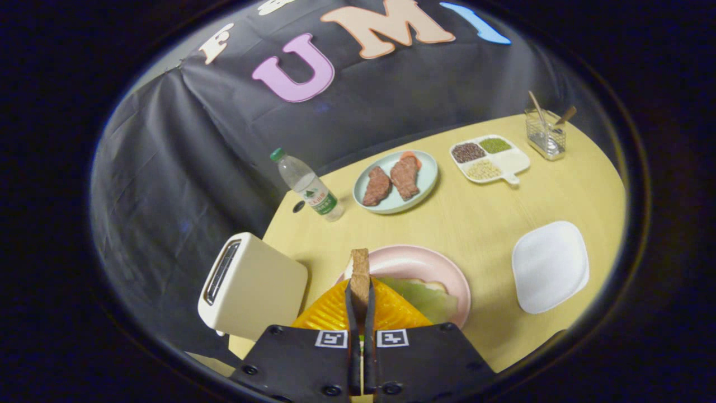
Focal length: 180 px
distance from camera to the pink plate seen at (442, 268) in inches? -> 9
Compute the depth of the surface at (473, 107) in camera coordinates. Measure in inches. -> 19
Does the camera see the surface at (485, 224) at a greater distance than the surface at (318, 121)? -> no
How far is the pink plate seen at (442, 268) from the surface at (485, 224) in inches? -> 5
